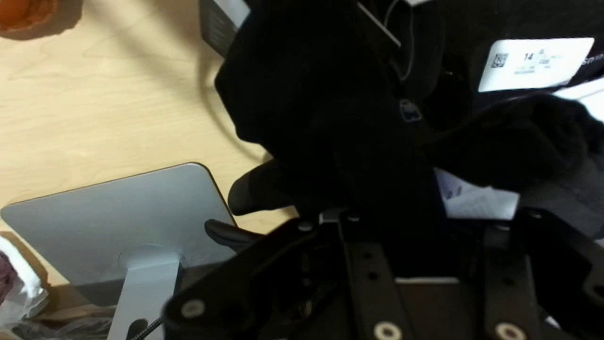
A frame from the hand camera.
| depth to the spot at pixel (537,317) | 2.9 inches. |
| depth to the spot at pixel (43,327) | 19.8 inches. |
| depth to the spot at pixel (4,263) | 17.0 inches. |
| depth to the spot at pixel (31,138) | 13.6 inches. |
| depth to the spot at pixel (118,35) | 11.6 inches. |
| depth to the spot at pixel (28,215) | 15.7 inches. |
